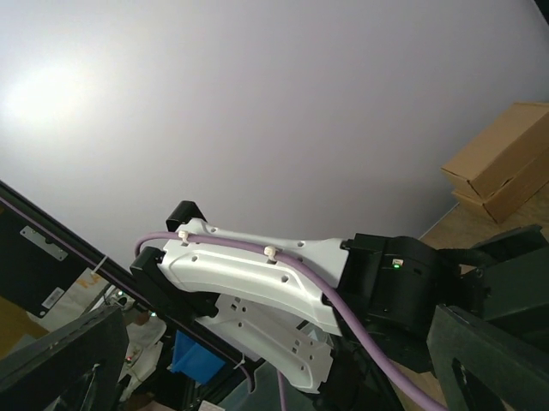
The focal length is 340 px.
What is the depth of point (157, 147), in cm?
66.5
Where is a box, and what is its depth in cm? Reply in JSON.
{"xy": [508, 145], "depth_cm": 55.9}
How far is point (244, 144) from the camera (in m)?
0.68
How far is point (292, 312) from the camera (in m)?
0.27
